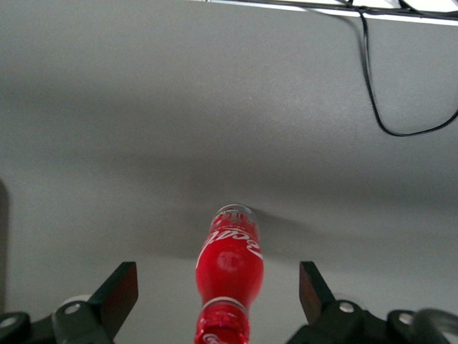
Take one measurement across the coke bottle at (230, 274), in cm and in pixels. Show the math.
Real size ≈ 4.7 cm
Edges: (195, 274), (263, 274)
Apparent size = 263 − 195 = 68 px
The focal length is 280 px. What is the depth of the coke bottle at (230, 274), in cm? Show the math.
Depth = focal length × real size / apparent size = 280 × 4.7 / 68 = 19.4 cm
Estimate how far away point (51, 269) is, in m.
0.33
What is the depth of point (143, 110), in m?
0.30
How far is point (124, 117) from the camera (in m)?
0.30
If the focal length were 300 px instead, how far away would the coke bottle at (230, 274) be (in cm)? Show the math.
Depth = focal length × real size / apparent size = 300 × 4.7 / 68 = 20.7 cm
